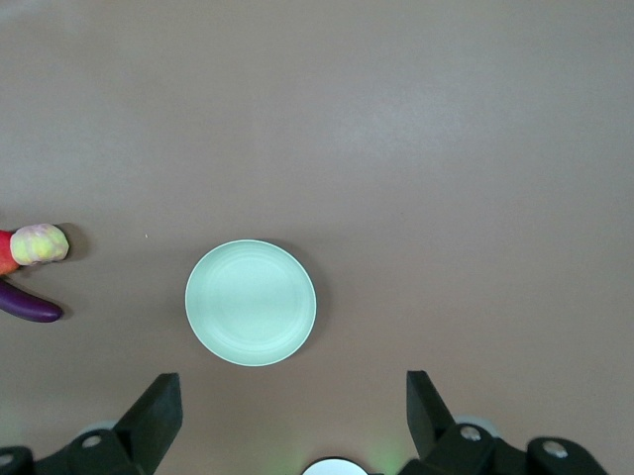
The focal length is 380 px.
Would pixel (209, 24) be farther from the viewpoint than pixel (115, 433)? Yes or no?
yes
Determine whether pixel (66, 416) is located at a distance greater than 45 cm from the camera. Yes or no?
yes
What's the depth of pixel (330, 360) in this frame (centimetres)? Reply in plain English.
In camera coordinates, pixel (330, 360) has a depth of 68.4 cm.
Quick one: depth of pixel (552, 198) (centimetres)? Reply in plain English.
From the viewpoint of this photo, pixel (552, 198) is 61.8 cm away.
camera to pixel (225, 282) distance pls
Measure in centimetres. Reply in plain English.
The z-distance from the camera to pixel (225, 282) is 66.1 cm.
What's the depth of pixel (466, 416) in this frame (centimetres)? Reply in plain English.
In this image, the depth of pixel (466, 416) is roughly 69.0 cm.
